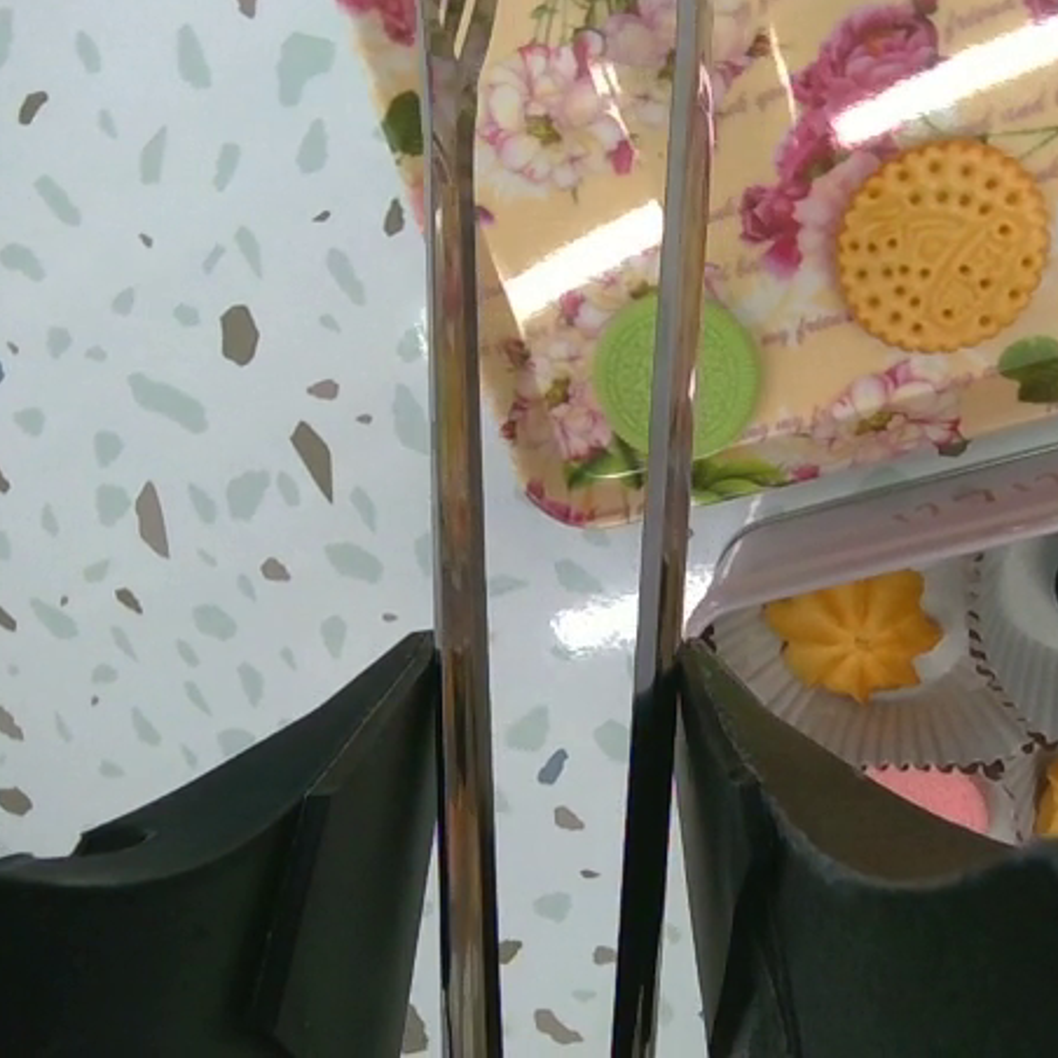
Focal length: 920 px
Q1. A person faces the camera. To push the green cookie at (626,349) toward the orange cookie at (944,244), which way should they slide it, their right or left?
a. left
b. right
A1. a

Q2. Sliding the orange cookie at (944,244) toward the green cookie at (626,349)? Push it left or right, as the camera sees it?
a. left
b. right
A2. a

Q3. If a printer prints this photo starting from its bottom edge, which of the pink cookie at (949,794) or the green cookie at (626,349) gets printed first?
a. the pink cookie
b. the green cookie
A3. a

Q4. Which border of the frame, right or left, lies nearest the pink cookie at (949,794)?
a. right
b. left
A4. a

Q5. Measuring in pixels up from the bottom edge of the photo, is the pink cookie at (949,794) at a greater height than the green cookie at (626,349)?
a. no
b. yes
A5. a

